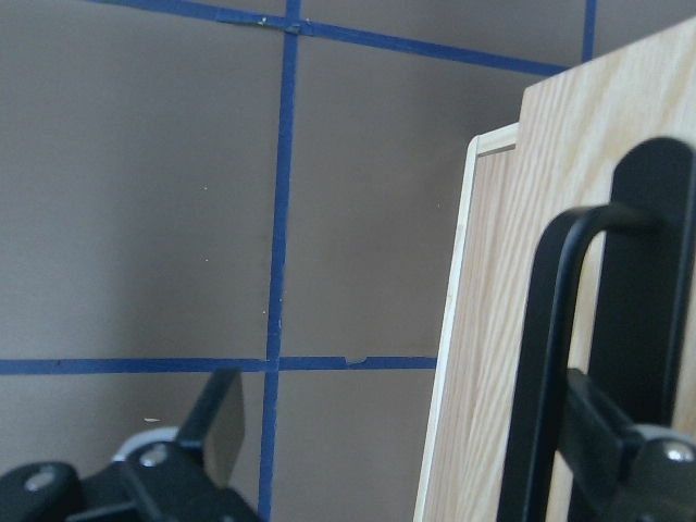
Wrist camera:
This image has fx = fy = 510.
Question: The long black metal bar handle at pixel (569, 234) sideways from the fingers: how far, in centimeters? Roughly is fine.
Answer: 4 right

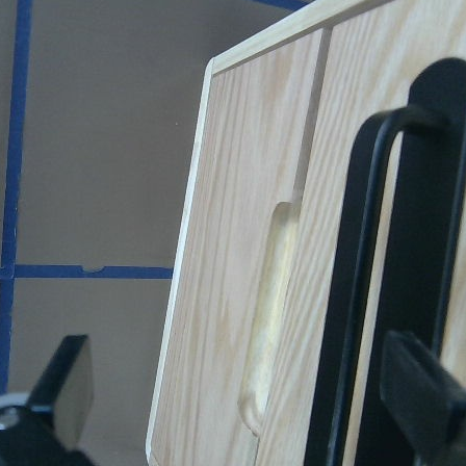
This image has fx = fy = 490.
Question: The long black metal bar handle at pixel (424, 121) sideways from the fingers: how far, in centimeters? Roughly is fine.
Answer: 6 right

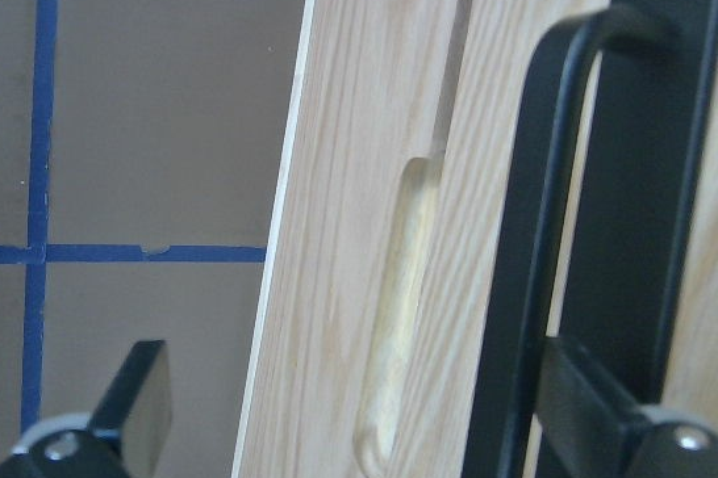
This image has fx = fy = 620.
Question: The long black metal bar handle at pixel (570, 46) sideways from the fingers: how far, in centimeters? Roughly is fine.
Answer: 4 right

